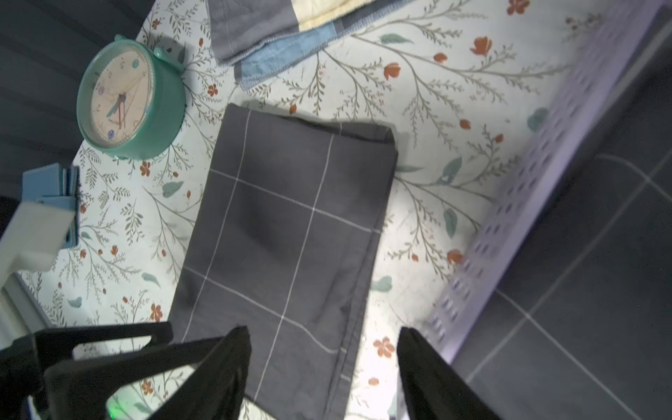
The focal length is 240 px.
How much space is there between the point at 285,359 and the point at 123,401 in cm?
21.7

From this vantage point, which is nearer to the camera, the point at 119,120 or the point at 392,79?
the point at 392,79

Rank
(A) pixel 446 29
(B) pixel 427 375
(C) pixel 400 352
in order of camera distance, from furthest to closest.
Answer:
(A) pixel 446 29
(C) pixel 400 352
(B) pixel 427 375

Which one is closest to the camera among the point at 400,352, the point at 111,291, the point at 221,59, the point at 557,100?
the point at 400,352

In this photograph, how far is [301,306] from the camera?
21.9cm

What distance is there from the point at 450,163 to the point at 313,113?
5.31 inches

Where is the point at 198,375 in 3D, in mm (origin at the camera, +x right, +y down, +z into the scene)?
(-37, 46, 68)

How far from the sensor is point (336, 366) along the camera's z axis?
0.682 feet

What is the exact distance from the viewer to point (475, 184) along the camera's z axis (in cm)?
19.3

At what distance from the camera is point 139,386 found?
266mm

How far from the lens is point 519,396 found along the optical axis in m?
0.131

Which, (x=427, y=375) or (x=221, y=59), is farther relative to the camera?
(x=221, y=59)

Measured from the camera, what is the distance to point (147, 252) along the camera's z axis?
282mm

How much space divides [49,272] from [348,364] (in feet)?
1.391

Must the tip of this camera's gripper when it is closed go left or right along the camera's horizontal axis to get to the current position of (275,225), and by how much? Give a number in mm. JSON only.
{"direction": "left", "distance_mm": 52}

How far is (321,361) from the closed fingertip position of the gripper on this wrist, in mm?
141

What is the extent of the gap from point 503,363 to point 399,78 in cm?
21.3

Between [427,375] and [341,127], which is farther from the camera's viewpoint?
[341,127]

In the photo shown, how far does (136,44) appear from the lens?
0.259m

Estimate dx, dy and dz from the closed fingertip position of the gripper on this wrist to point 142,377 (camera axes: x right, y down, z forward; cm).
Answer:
(-9.1, 2.8, 2.0)

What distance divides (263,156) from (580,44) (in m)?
0.275

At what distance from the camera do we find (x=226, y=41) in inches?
9.76

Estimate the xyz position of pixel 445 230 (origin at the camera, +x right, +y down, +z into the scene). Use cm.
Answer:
(9.9, 1.8, 19.6)

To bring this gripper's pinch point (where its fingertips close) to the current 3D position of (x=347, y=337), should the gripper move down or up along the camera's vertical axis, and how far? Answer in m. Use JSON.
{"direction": "down", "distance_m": 0.057}

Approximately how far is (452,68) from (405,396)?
22.7 centimetres

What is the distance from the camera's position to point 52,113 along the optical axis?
0.317 metres

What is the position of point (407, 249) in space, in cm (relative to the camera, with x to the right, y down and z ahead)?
(6.9, 3.4, 20.3)
